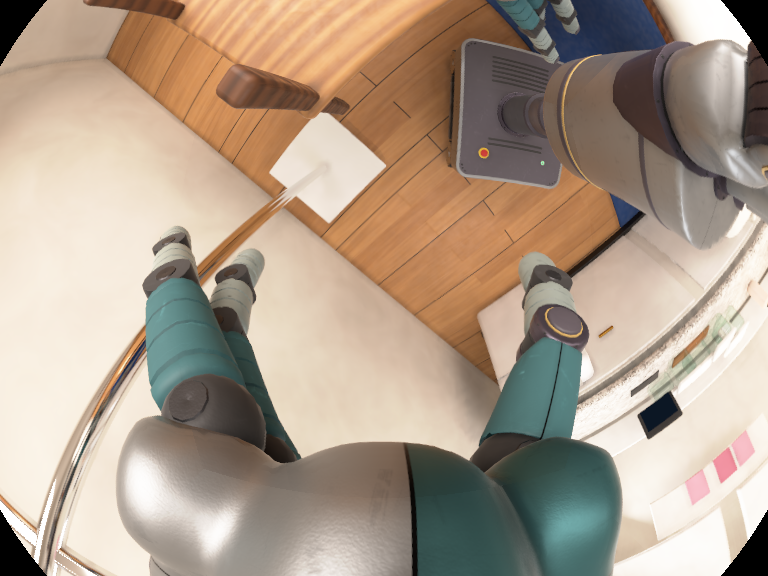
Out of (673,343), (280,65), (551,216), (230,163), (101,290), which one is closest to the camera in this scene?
(280,65)

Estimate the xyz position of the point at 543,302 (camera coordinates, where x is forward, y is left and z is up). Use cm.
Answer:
(13.8, -9.4, -0.9)

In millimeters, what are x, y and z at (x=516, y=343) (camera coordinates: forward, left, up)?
(1405, -772, -324)

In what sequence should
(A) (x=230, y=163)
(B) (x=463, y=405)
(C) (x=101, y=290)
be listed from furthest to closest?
(B) (x=463, y=405) → (A) (x=230, y=163) → (C) (x=101, y=290)

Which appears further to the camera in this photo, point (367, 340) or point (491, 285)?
point (491, 285)

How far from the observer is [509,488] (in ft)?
0.14

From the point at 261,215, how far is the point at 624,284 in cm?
191.0

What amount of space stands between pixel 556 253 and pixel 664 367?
1058 mm

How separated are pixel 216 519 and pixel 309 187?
4.732 ft

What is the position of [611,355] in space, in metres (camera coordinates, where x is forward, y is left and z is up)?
(1.059, -1.248, -0.370)

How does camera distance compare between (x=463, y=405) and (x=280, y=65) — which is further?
(x=463, y=405)

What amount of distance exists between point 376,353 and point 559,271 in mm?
1186

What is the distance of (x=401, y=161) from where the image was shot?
1280 mm

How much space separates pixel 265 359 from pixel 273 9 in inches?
39.00

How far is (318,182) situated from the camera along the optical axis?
4.220ft

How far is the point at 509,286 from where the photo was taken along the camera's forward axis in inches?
67.22

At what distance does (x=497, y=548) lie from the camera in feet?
0.07

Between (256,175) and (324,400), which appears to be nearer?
(324,400)

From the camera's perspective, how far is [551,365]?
0.10 metres

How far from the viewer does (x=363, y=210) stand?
1445mm

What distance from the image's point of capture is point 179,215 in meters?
0.81

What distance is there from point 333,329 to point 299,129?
103.5 centimetres

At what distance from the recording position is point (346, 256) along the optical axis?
1618 millimetres
